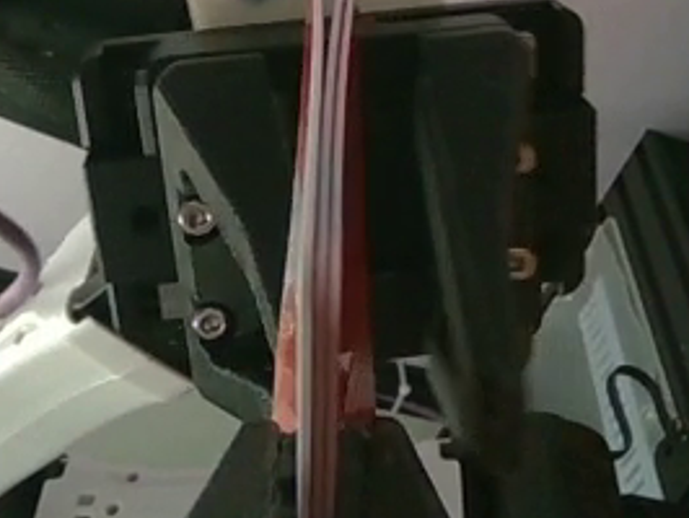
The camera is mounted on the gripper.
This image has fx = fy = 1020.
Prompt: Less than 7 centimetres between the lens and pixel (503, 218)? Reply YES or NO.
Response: NO.

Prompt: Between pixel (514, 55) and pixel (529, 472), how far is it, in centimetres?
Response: 32 centimetres.

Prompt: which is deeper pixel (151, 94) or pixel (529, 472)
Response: Pixel (529, 472).

